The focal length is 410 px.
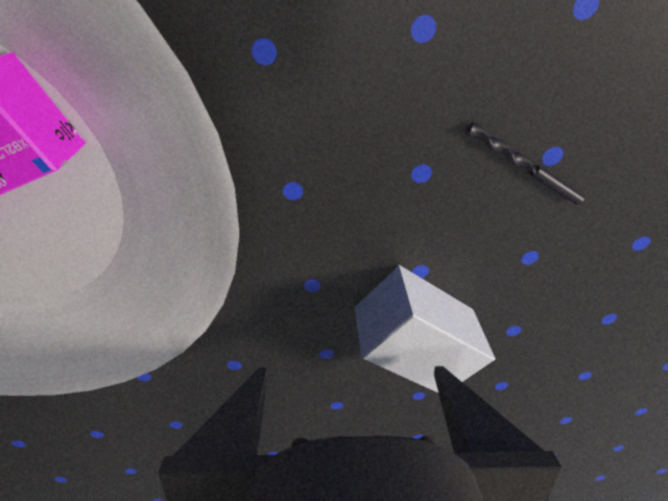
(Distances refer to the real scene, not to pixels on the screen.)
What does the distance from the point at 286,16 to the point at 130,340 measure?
14.5 centimetres

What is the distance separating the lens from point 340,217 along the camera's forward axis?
16.6 centimetres

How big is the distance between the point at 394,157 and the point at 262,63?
0.181ft

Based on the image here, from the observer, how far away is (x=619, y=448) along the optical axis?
0.30 metres

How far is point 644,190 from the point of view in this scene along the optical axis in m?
0.17

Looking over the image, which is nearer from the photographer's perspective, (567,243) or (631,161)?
(631,161)

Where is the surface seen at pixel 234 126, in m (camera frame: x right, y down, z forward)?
(-0.034, -0.042, 0.141)

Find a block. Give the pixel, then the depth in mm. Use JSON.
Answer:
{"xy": [420, 330], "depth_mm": 163}

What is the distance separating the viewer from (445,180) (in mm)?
158

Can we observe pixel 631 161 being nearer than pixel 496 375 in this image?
Yes

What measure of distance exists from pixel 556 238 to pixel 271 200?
12.3 cm

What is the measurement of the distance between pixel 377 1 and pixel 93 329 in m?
0.17

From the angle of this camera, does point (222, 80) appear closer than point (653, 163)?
Yes

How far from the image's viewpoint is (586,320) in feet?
0.70

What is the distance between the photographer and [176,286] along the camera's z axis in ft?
0.54

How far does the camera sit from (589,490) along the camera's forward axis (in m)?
0.34

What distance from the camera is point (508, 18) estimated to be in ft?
0.41

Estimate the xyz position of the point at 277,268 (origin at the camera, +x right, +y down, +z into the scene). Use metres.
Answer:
(-0.025, 0.008, 0.180)
